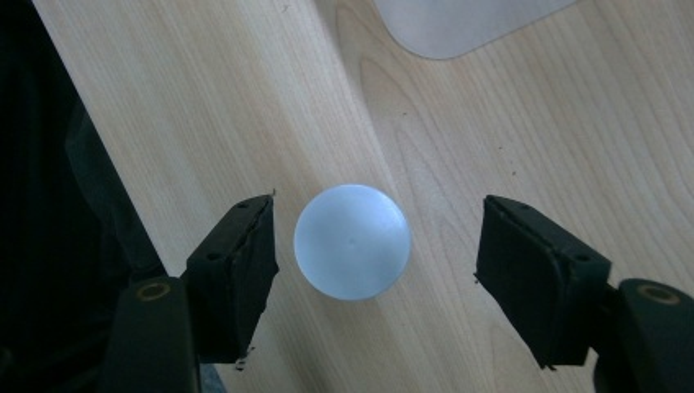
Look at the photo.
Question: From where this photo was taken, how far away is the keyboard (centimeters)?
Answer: I can't spot any keyboard.

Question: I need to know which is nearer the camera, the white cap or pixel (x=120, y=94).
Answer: Pretty sure it's the white cap.

